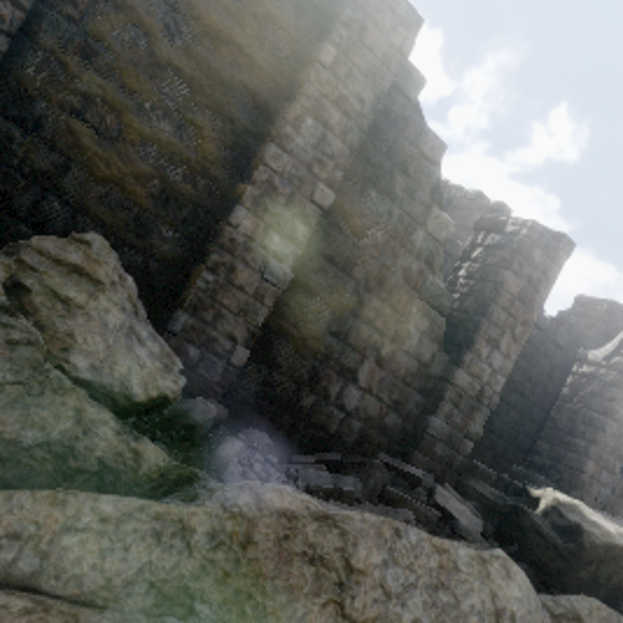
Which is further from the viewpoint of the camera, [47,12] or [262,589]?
[47,12]

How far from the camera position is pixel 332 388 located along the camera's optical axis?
12226 millimetres

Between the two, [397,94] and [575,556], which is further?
[397,94]

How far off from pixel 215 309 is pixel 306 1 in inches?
179

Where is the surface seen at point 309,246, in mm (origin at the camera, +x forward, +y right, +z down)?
(11475, -63, -990)

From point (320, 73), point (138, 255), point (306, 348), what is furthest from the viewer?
point (306, 348)

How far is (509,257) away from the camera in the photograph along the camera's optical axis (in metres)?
13.8

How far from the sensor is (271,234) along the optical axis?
10683 millimetres

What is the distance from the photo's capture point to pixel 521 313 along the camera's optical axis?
14038mm

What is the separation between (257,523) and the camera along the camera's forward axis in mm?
6749

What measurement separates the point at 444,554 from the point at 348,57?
22.9 feet

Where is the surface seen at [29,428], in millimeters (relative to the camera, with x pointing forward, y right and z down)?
(6613, -2572, 1061)

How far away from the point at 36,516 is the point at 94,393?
1662 mm

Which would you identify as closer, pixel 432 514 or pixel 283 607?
pixel 283 607

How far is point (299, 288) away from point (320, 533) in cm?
505

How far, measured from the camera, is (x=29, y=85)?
882cm

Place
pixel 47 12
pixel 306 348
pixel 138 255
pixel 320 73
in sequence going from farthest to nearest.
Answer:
pixel 306 348, pixel 320 73, pixel 138 255, pixel 47 12

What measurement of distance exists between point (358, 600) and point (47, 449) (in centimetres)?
317

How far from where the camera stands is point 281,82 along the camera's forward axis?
420 inches

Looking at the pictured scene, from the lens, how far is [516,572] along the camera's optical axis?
26.8ft

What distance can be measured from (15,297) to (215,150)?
411 cm

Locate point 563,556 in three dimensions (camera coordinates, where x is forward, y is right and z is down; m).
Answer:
(10.81, 3.59, 3.52)

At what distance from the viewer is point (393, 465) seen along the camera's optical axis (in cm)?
1191
